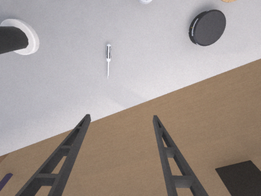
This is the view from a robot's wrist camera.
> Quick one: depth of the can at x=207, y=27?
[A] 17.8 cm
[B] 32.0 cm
B
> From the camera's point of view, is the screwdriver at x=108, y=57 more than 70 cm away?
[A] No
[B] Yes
A
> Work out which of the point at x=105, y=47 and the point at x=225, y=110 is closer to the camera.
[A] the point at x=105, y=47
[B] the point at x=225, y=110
A
